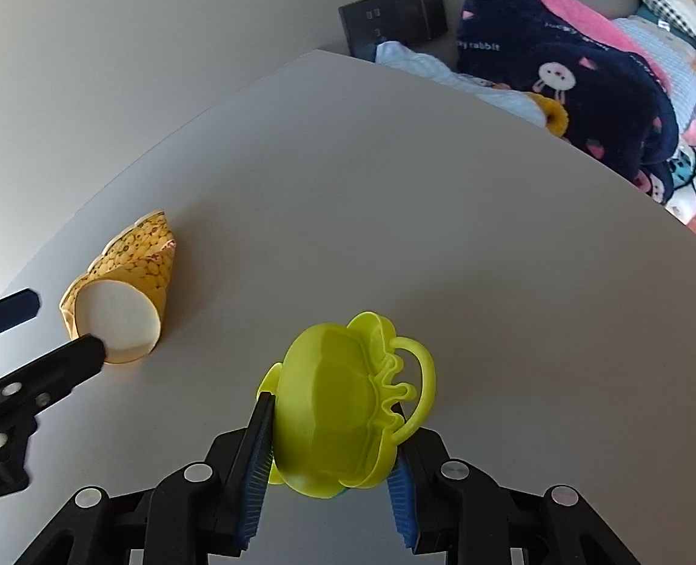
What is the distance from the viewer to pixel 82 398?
0.582ft

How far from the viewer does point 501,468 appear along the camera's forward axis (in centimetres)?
12.3

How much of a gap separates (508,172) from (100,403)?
0.28 m

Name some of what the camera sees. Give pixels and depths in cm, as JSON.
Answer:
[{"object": "lime-green plastic toy", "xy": [349, 411], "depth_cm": 9.1}, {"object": "cup", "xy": [125, 296], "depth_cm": 16.6}]

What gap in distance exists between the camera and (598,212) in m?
0.18

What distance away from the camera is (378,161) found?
0.23m

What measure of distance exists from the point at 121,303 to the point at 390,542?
0.17 m

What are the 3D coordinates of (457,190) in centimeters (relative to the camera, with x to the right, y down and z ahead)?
(6.3, -5.3, 20.3)

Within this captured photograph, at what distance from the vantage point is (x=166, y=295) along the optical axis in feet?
0.63

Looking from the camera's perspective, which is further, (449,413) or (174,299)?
(174,299)

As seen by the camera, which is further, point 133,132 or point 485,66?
point 485,66

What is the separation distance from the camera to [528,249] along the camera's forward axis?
173 mm

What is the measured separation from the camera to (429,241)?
18.7 cm

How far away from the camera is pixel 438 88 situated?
267 mm

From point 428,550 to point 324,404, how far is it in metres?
0.04

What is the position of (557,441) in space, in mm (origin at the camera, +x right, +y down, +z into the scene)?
(86, 62, 123)

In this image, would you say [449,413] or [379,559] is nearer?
[379,559]

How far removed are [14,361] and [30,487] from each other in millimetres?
114
